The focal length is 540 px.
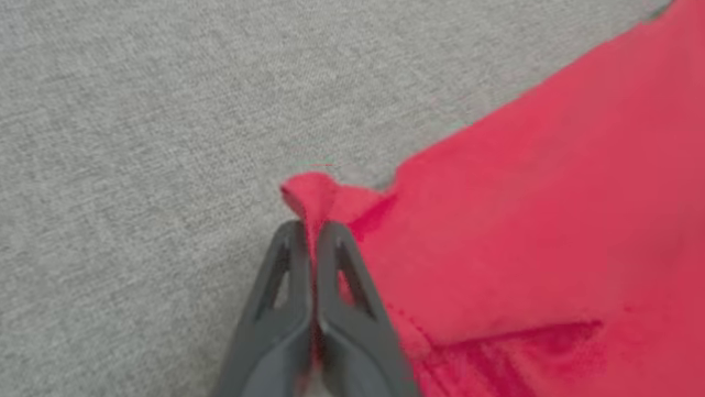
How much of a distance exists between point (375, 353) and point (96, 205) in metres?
0.081

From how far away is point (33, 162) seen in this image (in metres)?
0.123

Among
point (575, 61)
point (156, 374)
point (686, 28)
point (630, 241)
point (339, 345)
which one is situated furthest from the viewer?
point (686, 28)

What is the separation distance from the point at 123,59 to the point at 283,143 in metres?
0.052

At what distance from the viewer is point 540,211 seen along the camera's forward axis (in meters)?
0.151

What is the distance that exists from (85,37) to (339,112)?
0.251ft

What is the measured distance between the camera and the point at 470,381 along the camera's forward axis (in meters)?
0.122

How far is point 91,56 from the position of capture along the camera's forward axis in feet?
0.482

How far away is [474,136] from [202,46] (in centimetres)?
8.7

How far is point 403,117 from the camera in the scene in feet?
0.554

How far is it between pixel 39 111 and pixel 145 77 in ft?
0.097

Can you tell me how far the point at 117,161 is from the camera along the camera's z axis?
13.0cm

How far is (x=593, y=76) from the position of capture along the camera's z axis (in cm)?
19.8

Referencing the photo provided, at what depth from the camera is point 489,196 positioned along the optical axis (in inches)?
5.94

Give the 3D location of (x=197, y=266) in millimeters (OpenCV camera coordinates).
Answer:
(-35, 16, 121)

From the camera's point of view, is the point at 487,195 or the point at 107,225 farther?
the point at 487,195

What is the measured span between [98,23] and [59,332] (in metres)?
0.096

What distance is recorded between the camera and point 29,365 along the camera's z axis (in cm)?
9.9

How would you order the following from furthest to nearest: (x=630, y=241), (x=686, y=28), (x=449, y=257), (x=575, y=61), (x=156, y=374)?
1. (x=686, y=28)
2. (x=575, y=61)
3. (x=630, y=241)
4. (x=449, y=257)
5. (x=156, y=374)

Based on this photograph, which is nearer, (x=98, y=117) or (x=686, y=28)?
(x=98, y=117)

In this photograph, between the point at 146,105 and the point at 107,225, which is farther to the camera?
the point at 146,105

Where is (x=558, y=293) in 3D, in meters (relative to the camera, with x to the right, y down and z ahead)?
(0.052, 0.024, 0.138)

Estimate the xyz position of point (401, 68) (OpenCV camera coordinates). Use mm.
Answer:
(16, -44, 182)
